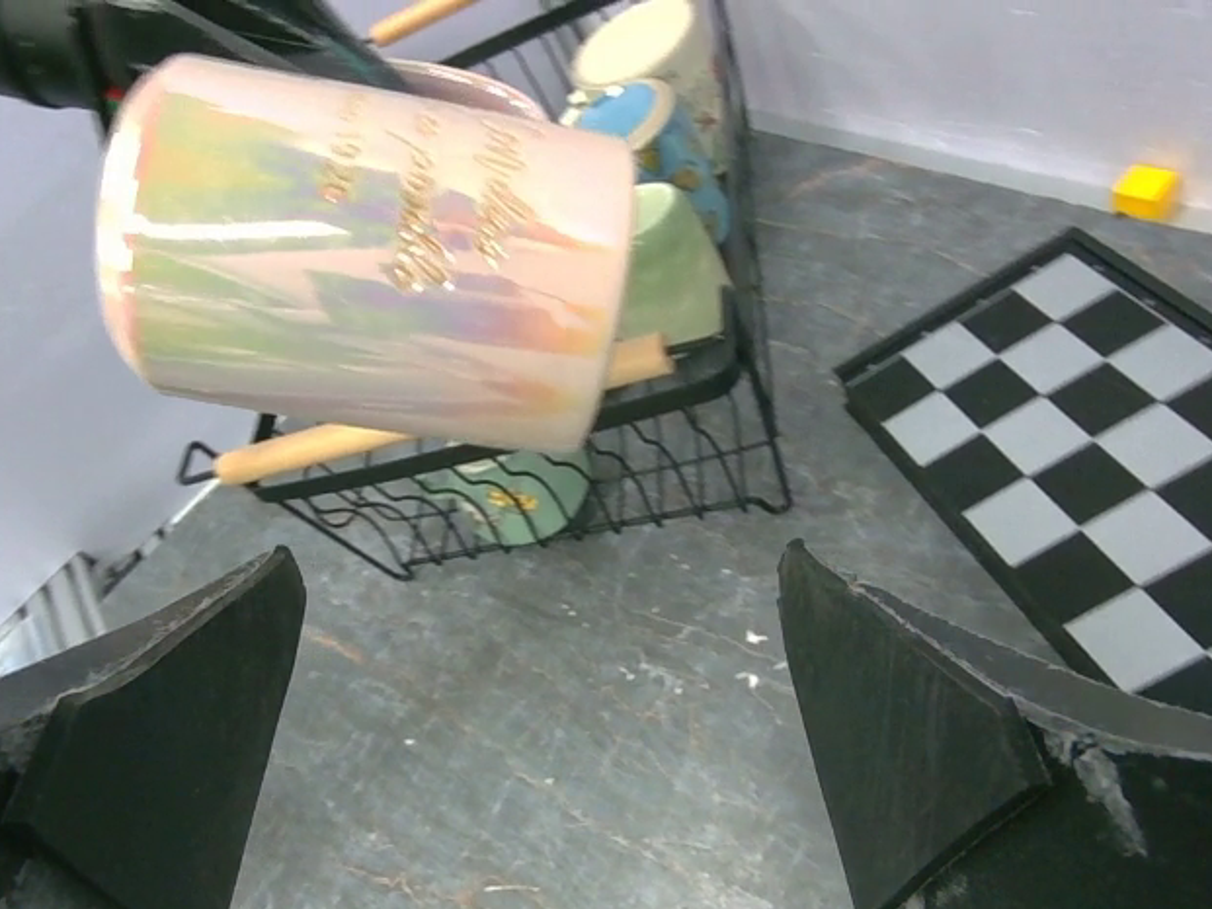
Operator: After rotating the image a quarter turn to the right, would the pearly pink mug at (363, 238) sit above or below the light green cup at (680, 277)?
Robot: Above.
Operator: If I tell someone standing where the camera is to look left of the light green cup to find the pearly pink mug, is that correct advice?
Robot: Yes.
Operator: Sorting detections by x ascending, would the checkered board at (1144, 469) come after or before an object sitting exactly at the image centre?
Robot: After.
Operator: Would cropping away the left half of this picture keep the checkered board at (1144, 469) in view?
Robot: Yes.
